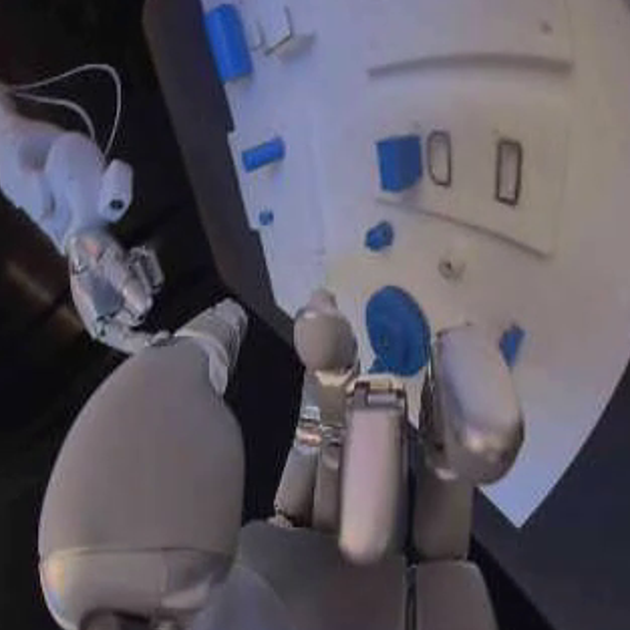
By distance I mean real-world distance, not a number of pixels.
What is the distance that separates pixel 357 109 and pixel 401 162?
2.31 inches

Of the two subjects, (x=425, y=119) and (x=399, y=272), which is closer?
(x=425, y=119)

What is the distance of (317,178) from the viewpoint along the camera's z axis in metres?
0.227

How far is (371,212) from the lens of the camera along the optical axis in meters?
0.196

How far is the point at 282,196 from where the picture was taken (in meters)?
0.281

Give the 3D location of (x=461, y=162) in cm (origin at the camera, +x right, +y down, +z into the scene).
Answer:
(7.4, -6.1, 12.2)

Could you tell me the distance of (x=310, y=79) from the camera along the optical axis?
18.1 centimetres

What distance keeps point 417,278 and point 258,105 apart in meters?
0.198

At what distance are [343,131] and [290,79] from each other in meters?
0.064

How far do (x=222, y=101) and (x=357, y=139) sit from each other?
0.727 feet

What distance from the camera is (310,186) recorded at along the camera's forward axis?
237mm

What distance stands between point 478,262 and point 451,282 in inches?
0.92

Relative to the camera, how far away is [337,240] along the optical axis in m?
0.244

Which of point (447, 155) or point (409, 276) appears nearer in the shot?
point (447, 155)

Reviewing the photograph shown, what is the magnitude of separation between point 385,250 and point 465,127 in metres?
0.098

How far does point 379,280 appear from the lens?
0.221 m

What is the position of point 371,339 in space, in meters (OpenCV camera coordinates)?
(0.048, 0.015, 0.233)

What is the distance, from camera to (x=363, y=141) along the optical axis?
17.1cm

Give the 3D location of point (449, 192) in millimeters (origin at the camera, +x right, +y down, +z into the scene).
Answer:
(72, -53, 135)

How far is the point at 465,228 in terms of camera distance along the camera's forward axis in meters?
0.142

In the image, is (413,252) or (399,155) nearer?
(399,155)
